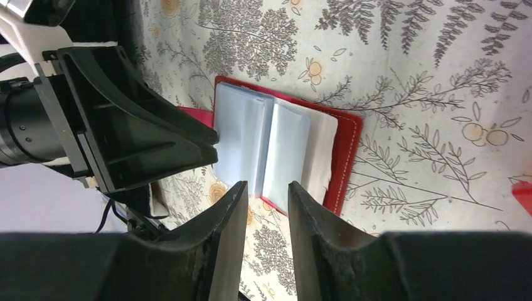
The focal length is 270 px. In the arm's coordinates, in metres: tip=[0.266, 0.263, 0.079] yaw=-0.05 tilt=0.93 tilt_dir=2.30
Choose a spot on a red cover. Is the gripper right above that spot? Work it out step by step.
Red cover: pixel (349, 121)
Where the gripper would land: (331, 160)
Offset right in the picture ≈ 0.010 m
Offset up in the picture ≈ 0.029 m
Picture right, in the arm's axes = (cos(yaw), sin(yaw)) = (cos(-0.05), sin(-0.05)) = (0.999, -0.050)
Picture up, in the arm's axes = (-sin(yaw), cos(yaw)) = (0.050, 0.999)
Move = offset right * picture right + offset up * picture up = 0.010 * (0.999, -0.050) + 0.029 * (0.050, 0.999) = (0.011, 0.028) m
New position = tip + move = (0.266, 0.263) + (0.011, 0.028) = (0.277, 0.291) m
Distance to move = sqrt(0.011^2 + 0.028^2) = 0.030 m
Lined up (within 0.02 m)? 0.030 >= 0.02, so no
